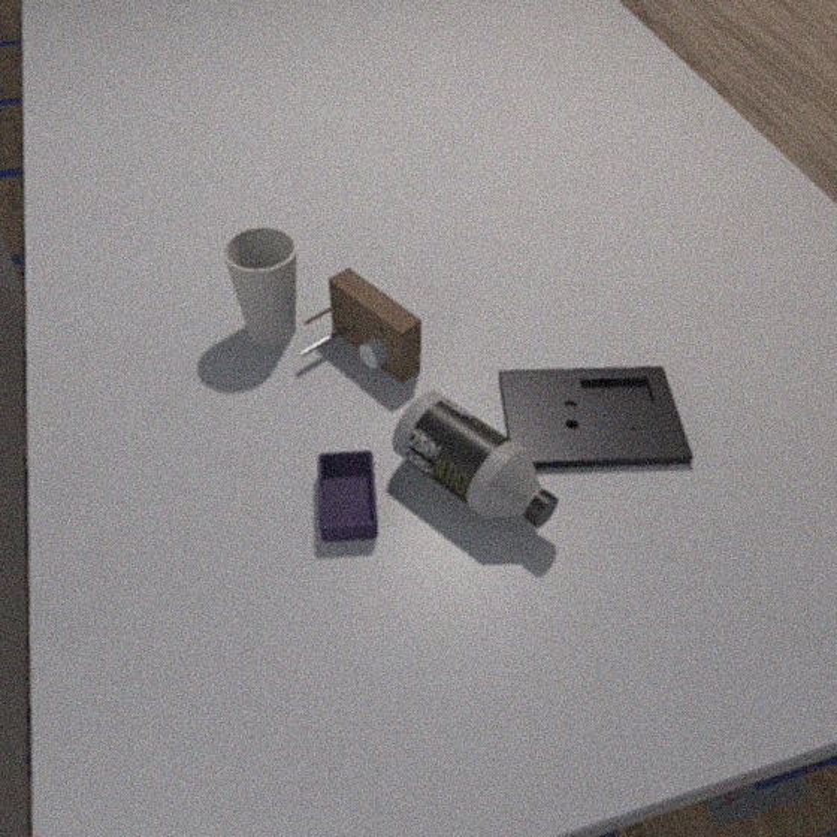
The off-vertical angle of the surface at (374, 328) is 0 degrees.
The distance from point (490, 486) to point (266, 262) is 341 mm.
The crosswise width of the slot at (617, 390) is 33 mm.
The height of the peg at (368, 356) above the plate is 15 mm.
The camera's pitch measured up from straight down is 42 degrees.
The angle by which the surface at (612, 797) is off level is 0 degrees.
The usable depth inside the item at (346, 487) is 19 mm.
